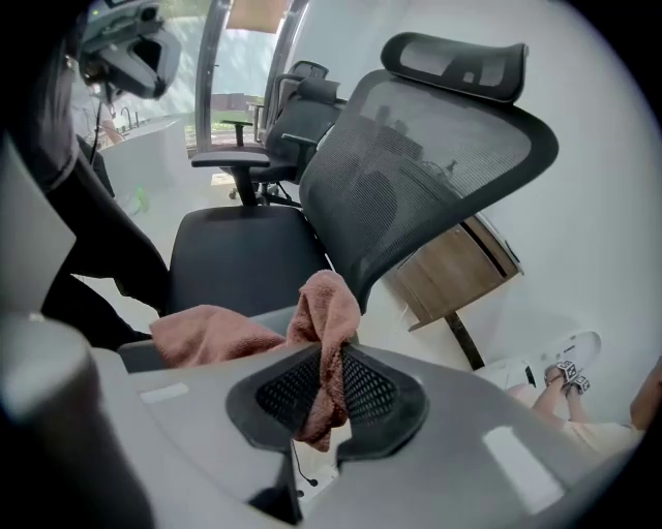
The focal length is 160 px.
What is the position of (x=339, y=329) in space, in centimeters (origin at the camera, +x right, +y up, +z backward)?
(0.6, -4.7, -10.9)

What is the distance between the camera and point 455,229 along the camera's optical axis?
1.898ft

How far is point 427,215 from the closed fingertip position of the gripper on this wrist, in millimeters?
245

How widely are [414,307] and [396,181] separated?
0.833 m

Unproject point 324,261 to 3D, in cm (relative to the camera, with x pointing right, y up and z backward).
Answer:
(-2.5, 0.8, -48.5)

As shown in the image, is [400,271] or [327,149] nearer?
[327,149]

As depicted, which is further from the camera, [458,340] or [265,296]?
[458,340]

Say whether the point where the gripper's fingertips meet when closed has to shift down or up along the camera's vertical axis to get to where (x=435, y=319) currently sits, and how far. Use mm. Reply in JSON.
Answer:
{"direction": "down", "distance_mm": 263}

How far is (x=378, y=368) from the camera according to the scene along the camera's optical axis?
2.68 inches

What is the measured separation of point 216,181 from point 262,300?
158.4cm

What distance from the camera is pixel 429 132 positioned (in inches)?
8.22

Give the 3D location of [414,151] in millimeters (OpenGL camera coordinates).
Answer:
(155, 214, -236)

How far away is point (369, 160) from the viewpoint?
0.307 m

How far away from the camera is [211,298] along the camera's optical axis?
1.016ft

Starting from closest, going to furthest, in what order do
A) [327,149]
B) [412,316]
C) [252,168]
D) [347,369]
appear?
[347,369] → [327,149] → [252,168] → [412,316]

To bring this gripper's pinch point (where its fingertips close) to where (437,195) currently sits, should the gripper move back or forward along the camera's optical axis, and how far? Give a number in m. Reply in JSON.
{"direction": "forward", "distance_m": 0.109}

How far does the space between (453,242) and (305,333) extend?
0.765 meters

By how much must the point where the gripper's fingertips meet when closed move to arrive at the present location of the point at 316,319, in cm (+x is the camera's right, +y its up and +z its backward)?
(-0.6, 0.9, -1.2)

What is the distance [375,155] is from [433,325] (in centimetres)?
122.7

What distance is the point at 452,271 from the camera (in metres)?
0.639

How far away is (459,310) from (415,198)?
1280 millimetres

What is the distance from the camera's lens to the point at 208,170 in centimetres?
127.4

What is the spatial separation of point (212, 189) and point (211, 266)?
129.4 centimetres

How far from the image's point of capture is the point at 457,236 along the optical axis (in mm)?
578

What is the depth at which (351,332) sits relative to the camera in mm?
109

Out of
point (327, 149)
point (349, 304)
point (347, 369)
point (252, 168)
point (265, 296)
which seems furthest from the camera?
point (252, 168)
